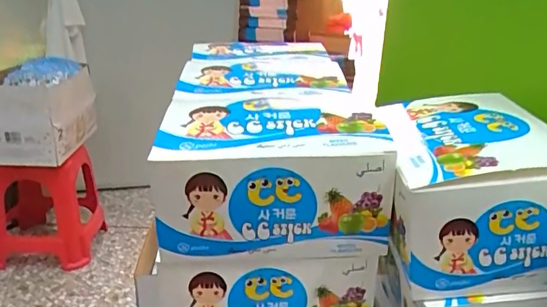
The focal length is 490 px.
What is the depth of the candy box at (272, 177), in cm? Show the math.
Edge pixels: (151, 179), (394, 174)
True size ~ 16.4 cm
Apparent size = sqrt((394 - 151)**2 + (179 - 174)**2) = 243 px
Depth = focal length * true size / apparent size = 490 * 16.4 / 243 = 33.1 cm
